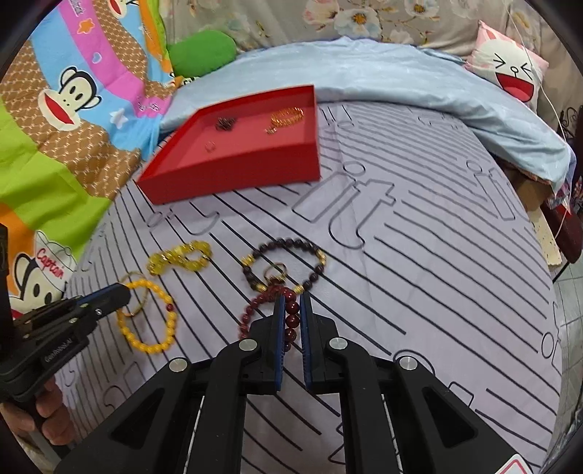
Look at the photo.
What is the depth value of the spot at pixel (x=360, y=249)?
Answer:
187mm.
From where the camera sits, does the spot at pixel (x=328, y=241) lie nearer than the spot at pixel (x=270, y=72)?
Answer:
Yes.
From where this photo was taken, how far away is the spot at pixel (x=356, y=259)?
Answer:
183mm.
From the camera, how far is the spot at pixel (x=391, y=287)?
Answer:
162mm.
